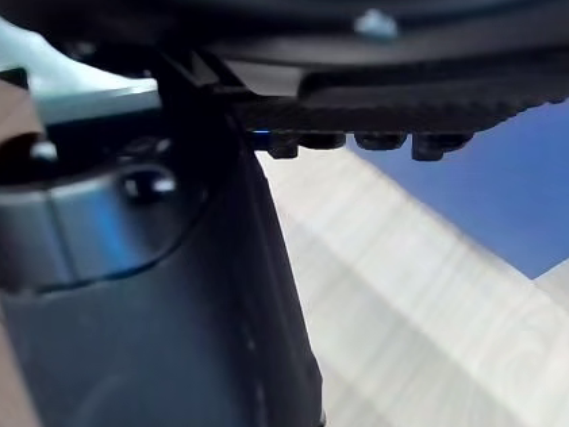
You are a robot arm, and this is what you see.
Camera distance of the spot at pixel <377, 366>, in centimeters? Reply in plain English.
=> Seen from the camera, the spot at pixel <377, 366> lies at a depth of 33.5 cm.
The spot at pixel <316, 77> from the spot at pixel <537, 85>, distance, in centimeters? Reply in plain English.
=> A straight line from the spot at pixel <316, 77> to the spot at pixel <537, 85> would be 2.9 cm long.
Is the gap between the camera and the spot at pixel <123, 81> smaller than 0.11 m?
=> Yes.
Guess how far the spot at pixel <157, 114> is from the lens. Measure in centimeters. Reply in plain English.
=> The z-distance from the camera to the spot at pixel <157, 114> is 5.2 cm.
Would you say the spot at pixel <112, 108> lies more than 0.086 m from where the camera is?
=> No.
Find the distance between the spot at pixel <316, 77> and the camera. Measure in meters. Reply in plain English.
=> The spot at pixel <316, 77> sits 0.055 m from the camera.
